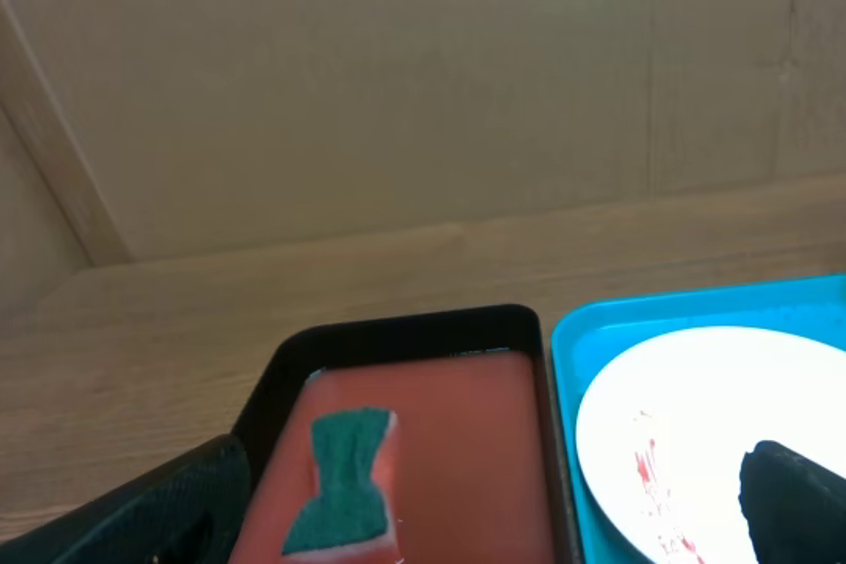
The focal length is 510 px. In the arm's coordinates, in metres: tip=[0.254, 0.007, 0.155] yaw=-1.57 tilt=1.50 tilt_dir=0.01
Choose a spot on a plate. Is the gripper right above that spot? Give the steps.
Plate: pixel (712, 389)
Spot straight below the gripper: below the picture
Error right in the picture: about 0.118 m
Error up in the picture: about 0.177 m
Picture right, in the arm's axes = (cos(yaw), sin(yaw)) = (cos(-1.57), sin(-1.57)) = (0.001, -1.000)
Picture up, in the arm's axes = (-sin(yaw), cos(yaw)) = (1.000, 0.001)
Move = error right * picture right + error up * picture up = 0.118 * (0.001, -1.000) + 0.177 * (1.000, 0.001) = (0.177, -0.118) m
Goal = tip + move = (0.254, 0.007) + (0.177, -0.118) = (0.431, -0.111) m
Distance to move = sqrt(0.177^2 + (-0.118)^2) = 0.213 m
Lined up (within 0.02 m)? 0.213 >= 0.02, so no
